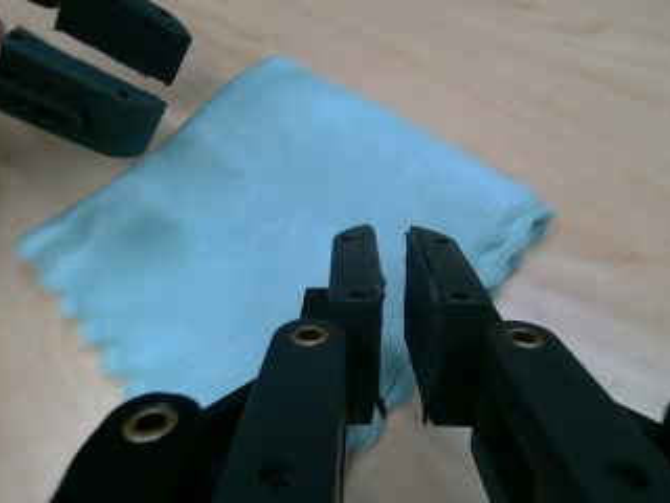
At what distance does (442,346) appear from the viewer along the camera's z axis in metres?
0.07

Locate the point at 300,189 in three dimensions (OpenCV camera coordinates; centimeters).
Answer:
(-1.2, -2.2, 15.9)

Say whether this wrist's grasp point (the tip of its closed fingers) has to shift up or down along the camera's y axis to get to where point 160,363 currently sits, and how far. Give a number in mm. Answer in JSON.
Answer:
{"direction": "down", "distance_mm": 26}

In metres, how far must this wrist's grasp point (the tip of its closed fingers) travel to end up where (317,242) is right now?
0.04

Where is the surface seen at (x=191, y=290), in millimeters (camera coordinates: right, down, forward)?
(-44, 12, 144)

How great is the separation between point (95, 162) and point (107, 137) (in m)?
0.05

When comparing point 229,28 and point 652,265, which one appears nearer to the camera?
point 652,265

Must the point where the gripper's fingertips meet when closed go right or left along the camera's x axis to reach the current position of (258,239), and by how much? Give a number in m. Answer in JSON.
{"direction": "left", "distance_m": 0.038}

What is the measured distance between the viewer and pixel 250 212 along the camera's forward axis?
157mm

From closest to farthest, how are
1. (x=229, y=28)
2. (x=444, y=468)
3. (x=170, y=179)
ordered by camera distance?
(x=444, y=468)
(x=170, y=179)
(x=229, y=28)

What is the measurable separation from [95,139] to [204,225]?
0.138 ft

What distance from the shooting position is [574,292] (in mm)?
128

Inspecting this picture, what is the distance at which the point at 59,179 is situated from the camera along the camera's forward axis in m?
0.18

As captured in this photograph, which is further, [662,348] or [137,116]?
[137,116]

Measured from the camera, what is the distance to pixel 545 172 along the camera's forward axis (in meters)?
0.15

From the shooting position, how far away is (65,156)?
188 mm

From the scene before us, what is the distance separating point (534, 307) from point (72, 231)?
156mm

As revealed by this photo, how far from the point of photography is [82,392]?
0.13m

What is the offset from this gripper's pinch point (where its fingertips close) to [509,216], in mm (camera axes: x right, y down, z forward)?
(41, -17, 28)

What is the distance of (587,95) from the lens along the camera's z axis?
17.1cm

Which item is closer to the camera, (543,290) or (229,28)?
(543,290)

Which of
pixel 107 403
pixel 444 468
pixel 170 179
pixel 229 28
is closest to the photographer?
pixel 444 468

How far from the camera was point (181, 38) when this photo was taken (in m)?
0.17

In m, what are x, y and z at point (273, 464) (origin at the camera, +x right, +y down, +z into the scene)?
(-0.006, 0.021, 0.045)

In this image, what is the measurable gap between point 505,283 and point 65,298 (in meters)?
0.14

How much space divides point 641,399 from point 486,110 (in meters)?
0.11

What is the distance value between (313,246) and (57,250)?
0.297 ft
